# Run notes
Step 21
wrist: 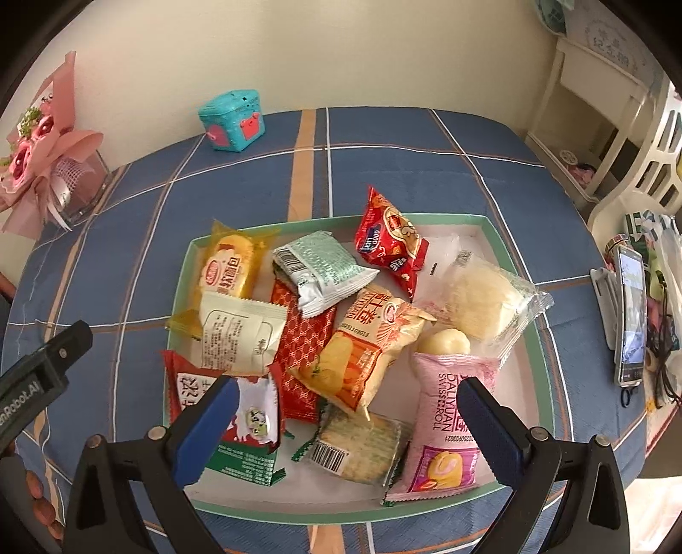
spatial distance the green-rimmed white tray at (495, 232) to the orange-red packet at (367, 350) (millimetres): 171
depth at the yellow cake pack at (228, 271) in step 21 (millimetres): 178
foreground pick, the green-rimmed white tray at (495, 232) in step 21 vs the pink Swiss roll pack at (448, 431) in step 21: pink Swiss roll pack
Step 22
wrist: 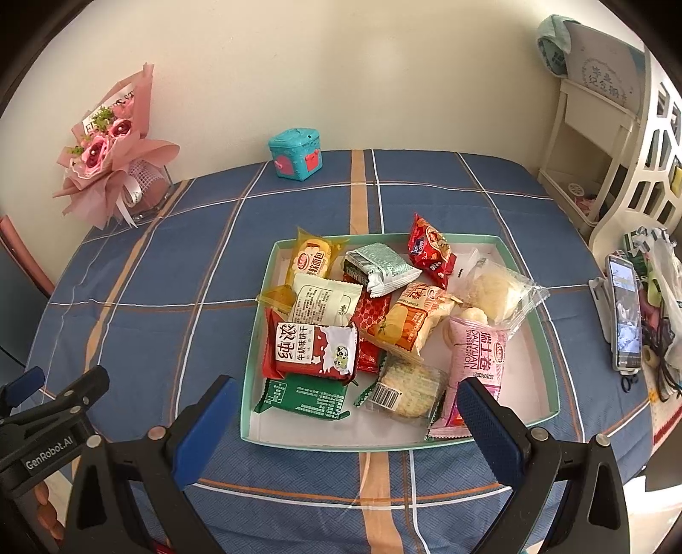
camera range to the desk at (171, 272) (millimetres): 344
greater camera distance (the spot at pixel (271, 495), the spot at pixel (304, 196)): spot at pixel (304, 196)
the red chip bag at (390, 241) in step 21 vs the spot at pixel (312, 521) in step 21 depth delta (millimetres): 66
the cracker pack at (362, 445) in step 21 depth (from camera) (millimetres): 148
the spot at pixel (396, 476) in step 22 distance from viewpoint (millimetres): 184
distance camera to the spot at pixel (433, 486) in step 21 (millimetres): 125
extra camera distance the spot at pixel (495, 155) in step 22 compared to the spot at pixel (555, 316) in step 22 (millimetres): 237
